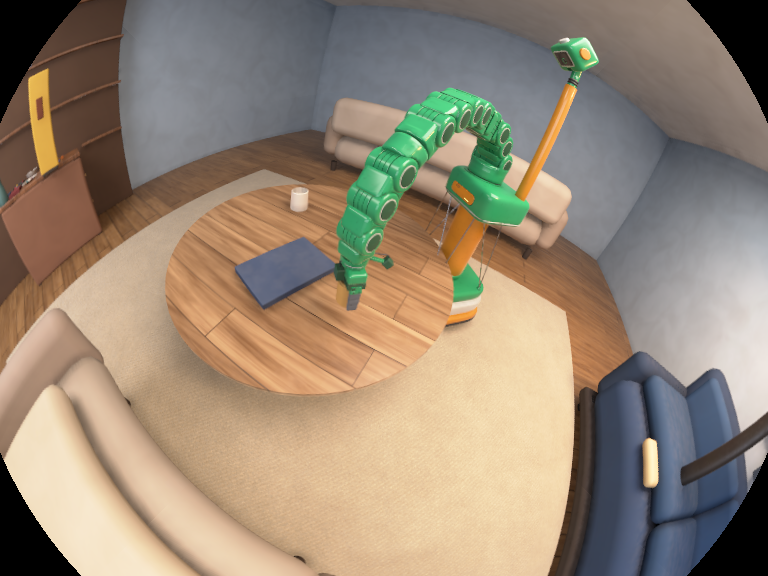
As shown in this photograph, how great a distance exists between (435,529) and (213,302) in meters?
1.21

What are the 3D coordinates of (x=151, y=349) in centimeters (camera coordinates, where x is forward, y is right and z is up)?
(86.2, -117.7, -31.1)

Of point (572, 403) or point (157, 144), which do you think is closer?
point (572, 403)

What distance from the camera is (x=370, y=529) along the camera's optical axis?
644 mm

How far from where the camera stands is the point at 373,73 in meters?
3.16

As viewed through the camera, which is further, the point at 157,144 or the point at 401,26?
the point at 401,26

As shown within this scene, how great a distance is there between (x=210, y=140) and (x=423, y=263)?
11.455ft

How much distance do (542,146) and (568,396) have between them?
59.88 inches

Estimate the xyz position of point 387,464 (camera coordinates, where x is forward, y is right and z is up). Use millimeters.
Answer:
(858, 14, -724)

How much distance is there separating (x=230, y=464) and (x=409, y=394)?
0.86 meters

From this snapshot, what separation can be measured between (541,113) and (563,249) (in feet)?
6.83

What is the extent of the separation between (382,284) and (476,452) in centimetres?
90.0

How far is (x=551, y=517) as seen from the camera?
0.69 meters

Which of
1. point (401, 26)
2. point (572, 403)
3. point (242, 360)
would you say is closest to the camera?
point (242, 360)

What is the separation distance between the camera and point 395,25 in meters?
2.46

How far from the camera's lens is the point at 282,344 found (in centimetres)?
67.4

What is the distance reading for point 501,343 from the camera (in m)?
1.47

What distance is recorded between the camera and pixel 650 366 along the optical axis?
2.639 ft

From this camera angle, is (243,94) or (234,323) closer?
(234,323)

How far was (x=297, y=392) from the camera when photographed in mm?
590

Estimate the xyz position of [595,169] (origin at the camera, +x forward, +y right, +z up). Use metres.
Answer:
(2.598, 3.256, 1.824)

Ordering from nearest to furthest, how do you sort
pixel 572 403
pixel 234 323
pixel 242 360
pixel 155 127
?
pixel 242 360 < pixel 234 323 < pixel 572 403 < pixel 155 127

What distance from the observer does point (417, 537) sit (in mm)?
640
